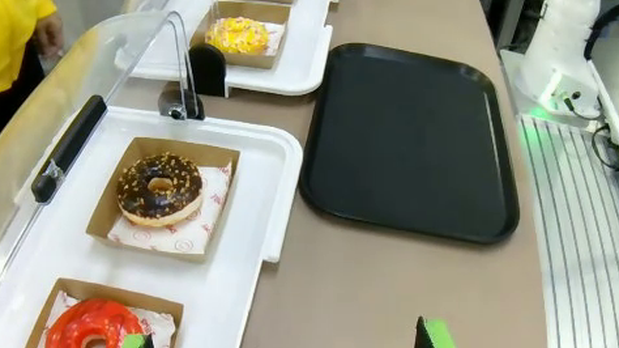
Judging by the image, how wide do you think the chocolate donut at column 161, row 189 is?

3.7 in.

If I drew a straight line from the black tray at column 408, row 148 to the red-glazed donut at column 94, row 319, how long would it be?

16.7 in.

